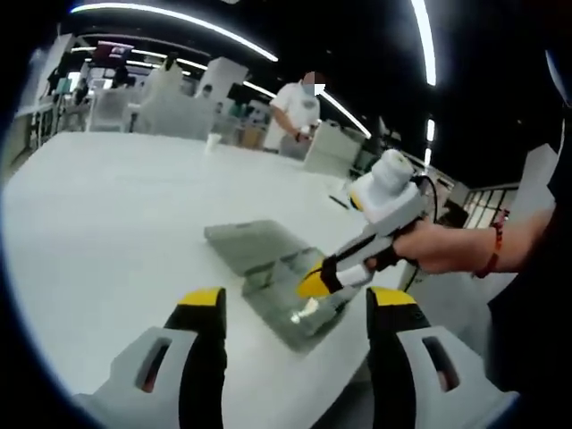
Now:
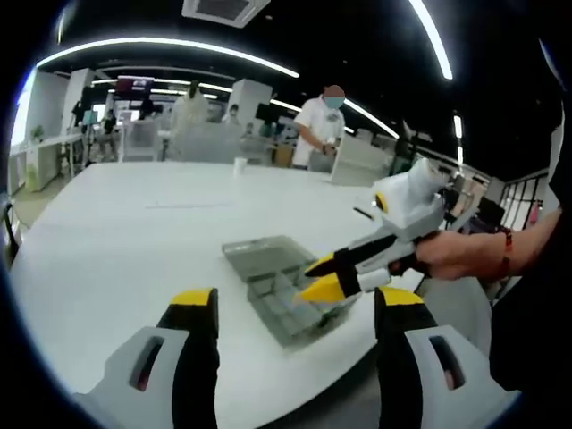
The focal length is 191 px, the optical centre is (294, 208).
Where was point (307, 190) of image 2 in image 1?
[282, 174]
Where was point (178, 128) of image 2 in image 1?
[150, 99]
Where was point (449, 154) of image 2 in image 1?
[416, 154]
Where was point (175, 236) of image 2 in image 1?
[147, 217]
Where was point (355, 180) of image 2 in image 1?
[326, 169]
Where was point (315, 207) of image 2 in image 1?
[292, 192]
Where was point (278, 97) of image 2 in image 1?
[252, 80]
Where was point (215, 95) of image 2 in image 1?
[189, 71]
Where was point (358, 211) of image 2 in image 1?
[334, 199]
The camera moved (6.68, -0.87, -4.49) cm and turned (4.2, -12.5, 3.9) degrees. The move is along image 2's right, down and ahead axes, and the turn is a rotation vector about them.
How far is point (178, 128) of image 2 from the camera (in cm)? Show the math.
In image 1: (150, 99)
Lens distortion: too large to triangulate
Depth by eye ~ 183.2 cm
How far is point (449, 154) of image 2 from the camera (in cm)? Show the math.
In image 1: (416, 154)
Lens distortion: too large to triangulate
Depth by eye ~ 415.0 cm
